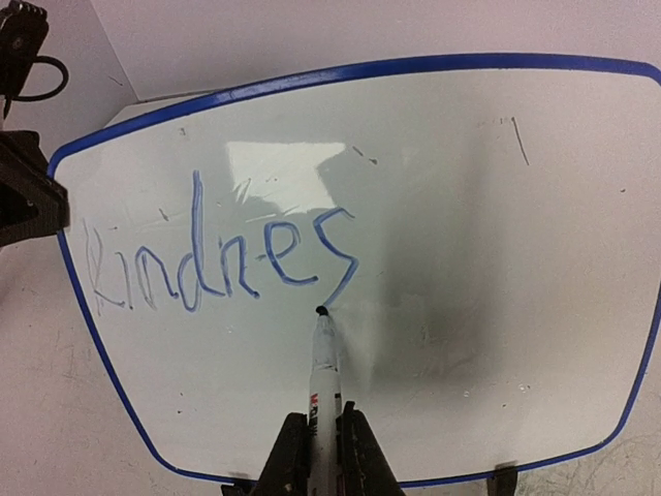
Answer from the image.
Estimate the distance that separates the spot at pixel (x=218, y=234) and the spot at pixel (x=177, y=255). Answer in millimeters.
As the crow flies, the spot at pixel (x=218, y=234) to the spot at pixel (x=177, y=255) is 23 mm.
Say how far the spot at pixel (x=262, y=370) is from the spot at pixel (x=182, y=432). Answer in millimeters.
The direct distance between the spot at pixel (x=262, y=370) and the spot at pixel (x=182, y=432) works out to 77 mm.
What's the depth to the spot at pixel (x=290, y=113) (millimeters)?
The distance between the lens and the spot at pixel (x=290, y=113) is 121 mm.
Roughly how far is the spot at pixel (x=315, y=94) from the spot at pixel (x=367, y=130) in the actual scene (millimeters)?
The spot at pixel (x=315, y=94) and the spot at pixel (x=367, y=130) are 22 mm apart.
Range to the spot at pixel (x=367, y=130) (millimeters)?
The spot at pixel (x=367, y=130) appears at a camera distance of 120 mm.
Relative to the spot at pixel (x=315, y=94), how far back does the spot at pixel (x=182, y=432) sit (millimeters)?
The camera's distance to the spot at pixel (x=182, y=432) is greater than its distance to the spot at pixel (x=315, y=94) by 59 mm.
